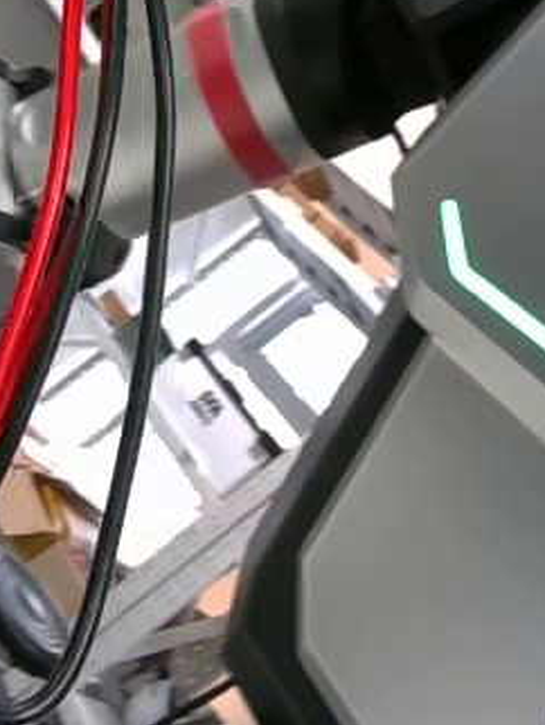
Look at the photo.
In this image, the depth of the point at (467, 681) is roughly 22 cm.
The camera depth at the point at (239, 160) is 45 cm.
The vector from the point at (471, 705) to the point at (471, 539) has a length of 4 cm.
